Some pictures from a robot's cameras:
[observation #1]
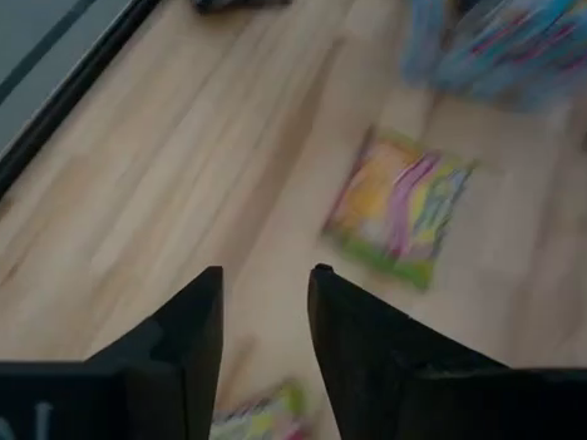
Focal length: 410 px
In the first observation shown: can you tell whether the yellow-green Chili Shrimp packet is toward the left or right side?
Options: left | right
right
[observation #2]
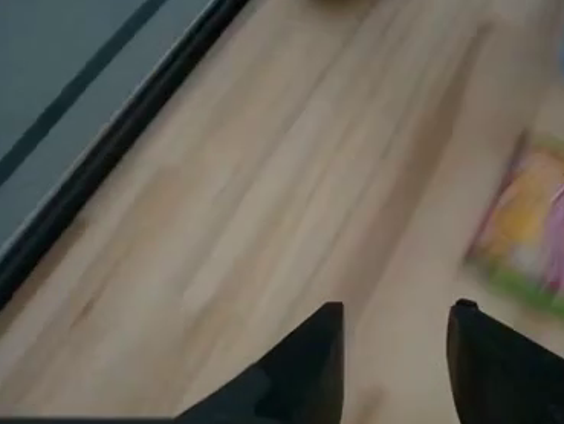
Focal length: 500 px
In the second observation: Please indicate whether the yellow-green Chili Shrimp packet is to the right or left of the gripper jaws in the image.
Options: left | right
right
